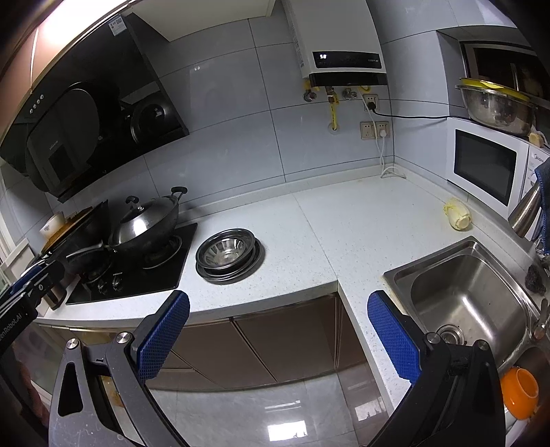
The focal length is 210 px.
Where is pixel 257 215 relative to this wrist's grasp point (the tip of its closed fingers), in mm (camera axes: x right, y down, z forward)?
(-59, -82, 521)

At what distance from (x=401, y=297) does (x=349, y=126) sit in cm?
64.3

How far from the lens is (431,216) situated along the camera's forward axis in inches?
16.98

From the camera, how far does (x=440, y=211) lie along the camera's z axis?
1.440ft

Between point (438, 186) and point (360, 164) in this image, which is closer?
point (438, 186)

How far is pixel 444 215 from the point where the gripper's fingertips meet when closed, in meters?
0.527

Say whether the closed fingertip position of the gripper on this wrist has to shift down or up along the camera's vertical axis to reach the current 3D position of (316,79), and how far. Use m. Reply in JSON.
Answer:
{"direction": "up", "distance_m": 0.486}

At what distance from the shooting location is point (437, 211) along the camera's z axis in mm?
443

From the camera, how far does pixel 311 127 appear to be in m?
0.678

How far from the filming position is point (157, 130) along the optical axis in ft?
1.842

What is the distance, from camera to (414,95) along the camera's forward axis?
51.3 centimetres

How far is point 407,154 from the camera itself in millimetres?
692

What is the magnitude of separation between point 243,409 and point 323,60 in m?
1.361

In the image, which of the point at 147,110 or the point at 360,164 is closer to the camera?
the point at 147,110

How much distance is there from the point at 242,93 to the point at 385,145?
1.921 ft

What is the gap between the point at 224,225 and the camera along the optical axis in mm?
633

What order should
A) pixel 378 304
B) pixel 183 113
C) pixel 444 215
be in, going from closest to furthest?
pixel 378 304, pixel 444 215, pixel 183 113

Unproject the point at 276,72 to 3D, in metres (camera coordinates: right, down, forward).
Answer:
(0.000, -0.531, 0.562)

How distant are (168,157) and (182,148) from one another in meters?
0.065

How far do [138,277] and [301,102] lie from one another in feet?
2.449

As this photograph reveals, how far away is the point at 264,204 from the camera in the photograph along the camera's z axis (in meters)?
0.712

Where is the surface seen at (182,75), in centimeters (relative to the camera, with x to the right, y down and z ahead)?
(-32.2, -52.5, 51.9)

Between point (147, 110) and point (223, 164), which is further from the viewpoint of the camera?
point (223, 164)

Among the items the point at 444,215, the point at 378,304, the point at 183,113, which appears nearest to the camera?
the point at 378,304

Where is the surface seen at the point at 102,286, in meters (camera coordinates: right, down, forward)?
(-0.513, 0.164, 0.445)

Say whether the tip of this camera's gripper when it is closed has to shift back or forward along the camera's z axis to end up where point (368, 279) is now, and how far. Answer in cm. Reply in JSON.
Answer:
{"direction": "forward", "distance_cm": 20.2}

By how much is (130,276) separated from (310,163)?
2.324ft
